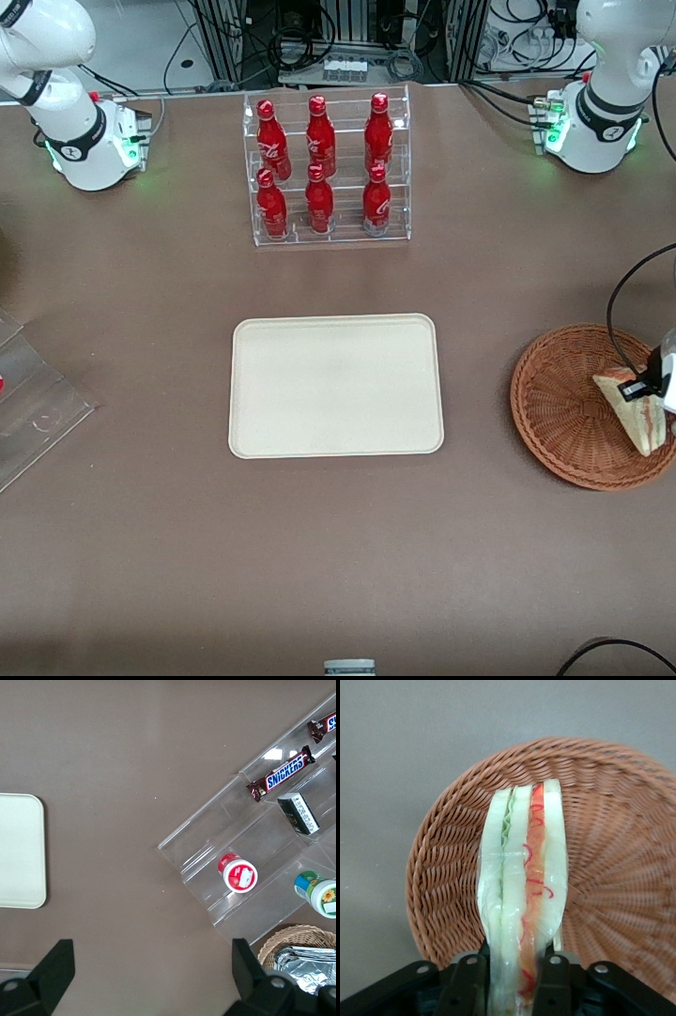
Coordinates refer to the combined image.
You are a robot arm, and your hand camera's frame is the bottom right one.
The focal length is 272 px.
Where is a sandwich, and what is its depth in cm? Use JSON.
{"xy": [523, 891], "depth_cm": 14.0}
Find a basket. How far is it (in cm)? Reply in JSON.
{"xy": [639, 869], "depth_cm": 27.5}
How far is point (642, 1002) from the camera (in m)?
0.090
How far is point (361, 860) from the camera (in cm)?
30.7
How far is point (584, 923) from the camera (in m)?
0.293
